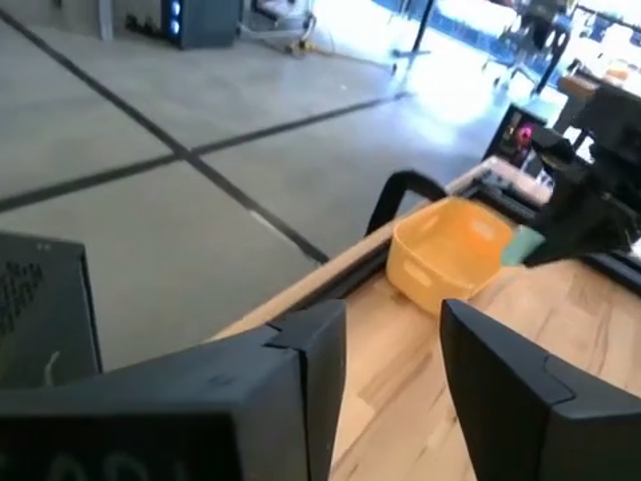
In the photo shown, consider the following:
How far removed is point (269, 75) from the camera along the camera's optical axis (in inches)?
121.82

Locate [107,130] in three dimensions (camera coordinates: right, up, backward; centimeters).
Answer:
(-98.2, 51.0, -207.9)

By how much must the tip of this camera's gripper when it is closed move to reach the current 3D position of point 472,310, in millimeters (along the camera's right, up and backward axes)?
(15, 4, 14)

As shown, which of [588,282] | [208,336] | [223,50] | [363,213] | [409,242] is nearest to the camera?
[409,242]

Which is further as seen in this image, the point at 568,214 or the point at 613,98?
the point at 568,214

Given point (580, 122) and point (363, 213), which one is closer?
point (580, 122)

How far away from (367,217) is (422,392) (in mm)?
1689

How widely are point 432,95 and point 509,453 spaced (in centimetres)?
387.8

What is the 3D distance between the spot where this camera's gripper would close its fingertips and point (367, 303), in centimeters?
33.5

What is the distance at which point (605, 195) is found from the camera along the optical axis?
307 mm

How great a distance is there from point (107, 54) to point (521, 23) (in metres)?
3.385

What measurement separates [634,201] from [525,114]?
243.6 centimetres

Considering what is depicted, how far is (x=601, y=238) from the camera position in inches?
12.45

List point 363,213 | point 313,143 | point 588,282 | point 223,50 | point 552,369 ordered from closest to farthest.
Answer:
point 552,369 < point 588,282 < point 363,213 < point 313,143 < point 223,50

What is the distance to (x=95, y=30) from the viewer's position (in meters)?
2.924

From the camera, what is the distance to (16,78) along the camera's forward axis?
223.5cm

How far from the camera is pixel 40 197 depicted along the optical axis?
1.644m

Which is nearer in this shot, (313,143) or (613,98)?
(613,98)

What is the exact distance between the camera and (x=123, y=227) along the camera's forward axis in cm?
162.0

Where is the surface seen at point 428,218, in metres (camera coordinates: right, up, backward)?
(0.127, 0.026, -0.503)

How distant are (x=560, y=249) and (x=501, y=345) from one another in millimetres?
294

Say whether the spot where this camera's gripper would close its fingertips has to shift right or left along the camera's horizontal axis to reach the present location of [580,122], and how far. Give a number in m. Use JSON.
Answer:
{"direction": "right", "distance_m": 0.174}

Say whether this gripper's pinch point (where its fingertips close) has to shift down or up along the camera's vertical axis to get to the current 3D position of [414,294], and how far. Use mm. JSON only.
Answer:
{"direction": "down", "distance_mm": 36}

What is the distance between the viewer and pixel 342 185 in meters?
2.213

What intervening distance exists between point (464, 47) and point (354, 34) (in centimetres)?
110.3

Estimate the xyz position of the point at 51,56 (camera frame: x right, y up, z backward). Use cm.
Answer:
(-148.2, 101.5, -250.1)

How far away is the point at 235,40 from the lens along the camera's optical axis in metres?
3.463
